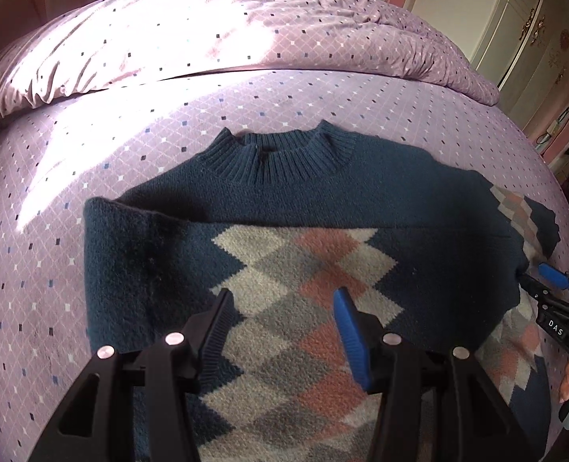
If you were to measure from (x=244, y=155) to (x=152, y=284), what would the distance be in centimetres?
15.7

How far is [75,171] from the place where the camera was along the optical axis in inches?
8.85

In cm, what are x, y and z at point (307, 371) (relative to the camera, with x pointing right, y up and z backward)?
(1.7, -9.9, -15.2)

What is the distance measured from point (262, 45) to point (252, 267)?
0.384 meters

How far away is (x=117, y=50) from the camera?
25.6 cm

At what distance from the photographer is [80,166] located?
0.230 metres

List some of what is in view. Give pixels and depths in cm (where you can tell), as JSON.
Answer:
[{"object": "cream wardrobe", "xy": [529, 39]}, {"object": "bed sheet", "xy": [63, 245]}, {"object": "rumpled duvet", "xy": [242, 27], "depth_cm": 31.2}, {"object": "small navy sweater", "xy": [322, 190], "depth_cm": 24.1}]

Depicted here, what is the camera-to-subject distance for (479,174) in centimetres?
30.9

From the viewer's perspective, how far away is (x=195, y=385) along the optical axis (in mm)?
62

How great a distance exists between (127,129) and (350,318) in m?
0.351

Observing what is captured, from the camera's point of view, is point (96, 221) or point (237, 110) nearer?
point (96, 221)

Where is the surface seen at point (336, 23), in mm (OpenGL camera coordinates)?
(111, 436, -367)

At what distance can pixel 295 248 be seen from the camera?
7.63 inches

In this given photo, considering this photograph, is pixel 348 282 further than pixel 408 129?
No

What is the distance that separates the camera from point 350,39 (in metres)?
0.373

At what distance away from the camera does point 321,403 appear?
0.454 ft

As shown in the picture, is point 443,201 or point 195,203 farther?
point 443,201

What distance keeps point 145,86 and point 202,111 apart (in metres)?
0.159
